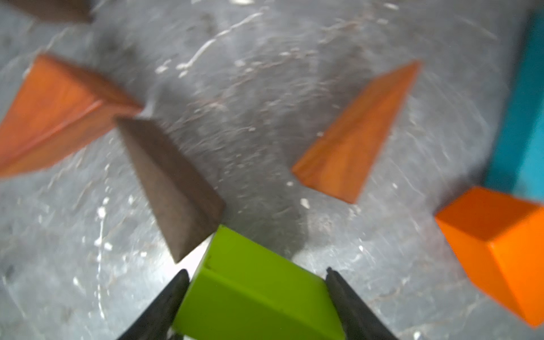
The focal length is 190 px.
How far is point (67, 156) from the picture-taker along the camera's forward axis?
102mm

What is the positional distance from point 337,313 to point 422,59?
0.12m

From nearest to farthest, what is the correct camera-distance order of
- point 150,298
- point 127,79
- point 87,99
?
point 87,99 < point 127,79 < point 150,298

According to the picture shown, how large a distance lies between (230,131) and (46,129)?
72 mm

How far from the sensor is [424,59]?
10.0cm

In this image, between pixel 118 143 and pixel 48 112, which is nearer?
pixel 48 112

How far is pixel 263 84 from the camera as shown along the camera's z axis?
9.9 cm

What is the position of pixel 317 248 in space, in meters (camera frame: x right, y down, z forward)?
(0.034, 0.045, 0.119)

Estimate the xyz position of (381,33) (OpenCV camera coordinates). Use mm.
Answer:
(61, -65, 97)

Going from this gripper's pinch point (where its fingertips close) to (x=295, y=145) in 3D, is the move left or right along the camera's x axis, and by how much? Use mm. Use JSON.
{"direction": "right", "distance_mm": 18}

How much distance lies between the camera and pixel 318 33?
3.77 inches

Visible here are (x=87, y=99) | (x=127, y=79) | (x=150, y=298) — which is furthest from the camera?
(x=150, y=298)

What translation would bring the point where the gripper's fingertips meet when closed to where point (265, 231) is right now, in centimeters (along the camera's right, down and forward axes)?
(0.1, -1.6, 2.1)

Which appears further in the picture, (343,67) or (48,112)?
(343,67)

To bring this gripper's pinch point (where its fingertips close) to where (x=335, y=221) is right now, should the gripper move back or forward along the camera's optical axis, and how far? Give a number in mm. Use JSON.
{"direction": "forward", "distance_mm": 21}

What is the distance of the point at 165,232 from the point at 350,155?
8.4cm

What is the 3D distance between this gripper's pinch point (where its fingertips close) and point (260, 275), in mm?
21

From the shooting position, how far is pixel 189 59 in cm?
9.6

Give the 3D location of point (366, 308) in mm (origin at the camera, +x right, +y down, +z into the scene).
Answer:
(37, 46, 67)

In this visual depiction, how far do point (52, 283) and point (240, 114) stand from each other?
0.15 m

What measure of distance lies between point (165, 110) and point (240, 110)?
39mm

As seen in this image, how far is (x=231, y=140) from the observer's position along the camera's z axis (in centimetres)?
10.4

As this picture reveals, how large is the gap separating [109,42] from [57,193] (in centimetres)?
8.2

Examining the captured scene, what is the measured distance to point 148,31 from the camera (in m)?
0.09

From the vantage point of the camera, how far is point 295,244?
4.66 inches

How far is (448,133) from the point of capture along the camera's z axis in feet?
0.36
